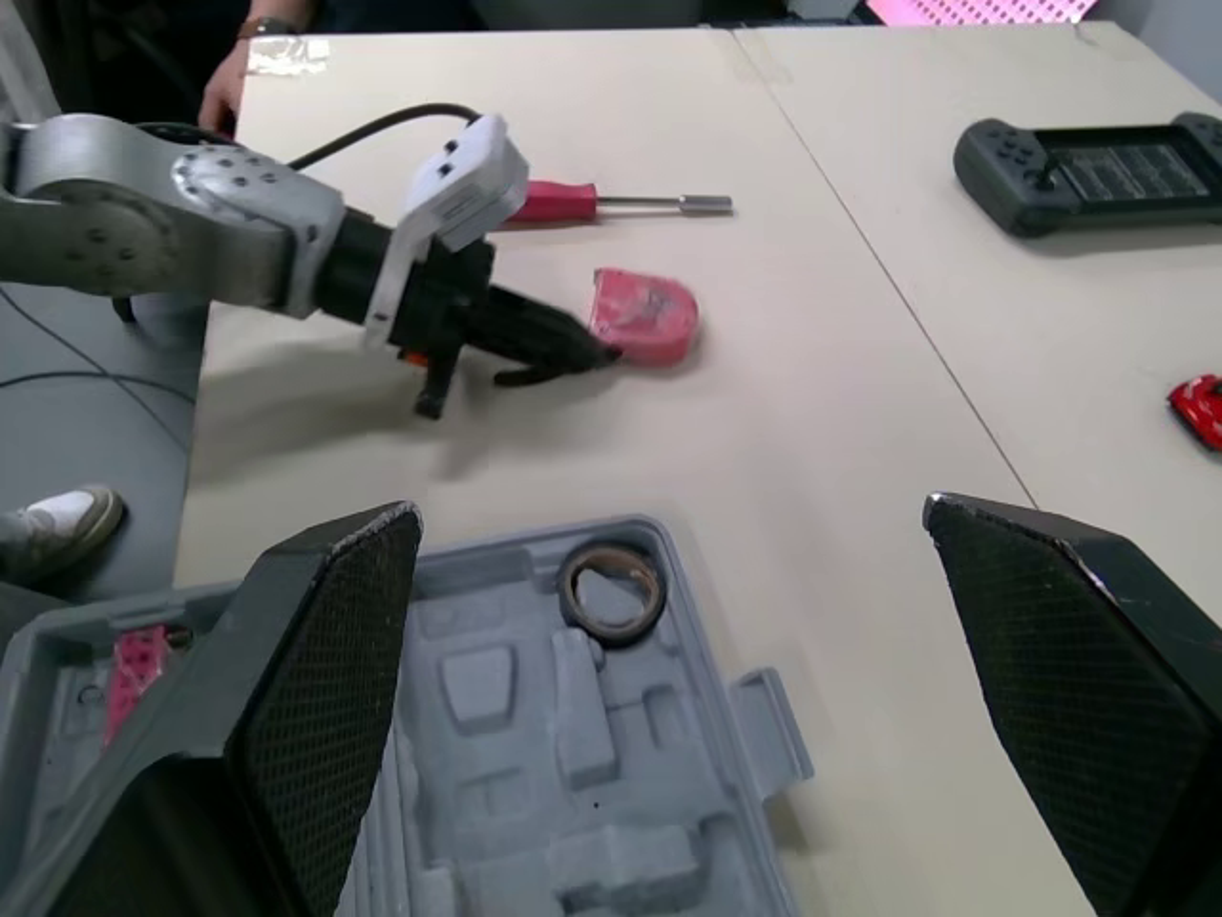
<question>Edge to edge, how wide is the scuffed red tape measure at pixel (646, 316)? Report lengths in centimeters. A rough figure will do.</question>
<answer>Around 6 centimeters across.</answer>
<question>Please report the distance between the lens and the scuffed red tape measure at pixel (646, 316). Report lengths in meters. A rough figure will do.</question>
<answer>It's 0.40 meters away.</answer>
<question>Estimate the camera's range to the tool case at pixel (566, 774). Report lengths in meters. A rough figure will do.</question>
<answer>Looks like 0.26 meters.</answer>
